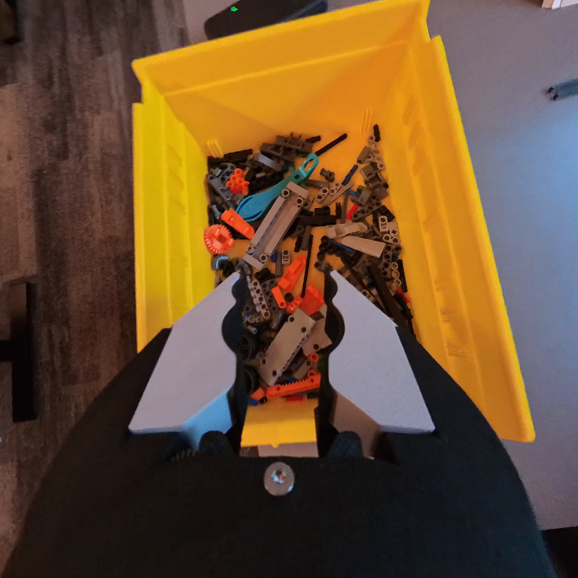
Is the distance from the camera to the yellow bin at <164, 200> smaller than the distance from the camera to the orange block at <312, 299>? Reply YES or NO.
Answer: YES
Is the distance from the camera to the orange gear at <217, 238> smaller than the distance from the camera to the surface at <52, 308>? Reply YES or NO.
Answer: YES
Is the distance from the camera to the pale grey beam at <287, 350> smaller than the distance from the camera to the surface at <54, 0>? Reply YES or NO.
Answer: YES
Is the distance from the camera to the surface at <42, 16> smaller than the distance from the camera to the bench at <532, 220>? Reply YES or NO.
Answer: NO
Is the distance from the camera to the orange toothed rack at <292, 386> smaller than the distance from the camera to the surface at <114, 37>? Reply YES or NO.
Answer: YES
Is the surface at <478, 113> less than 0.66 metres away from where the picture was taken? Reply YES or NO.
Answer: YES
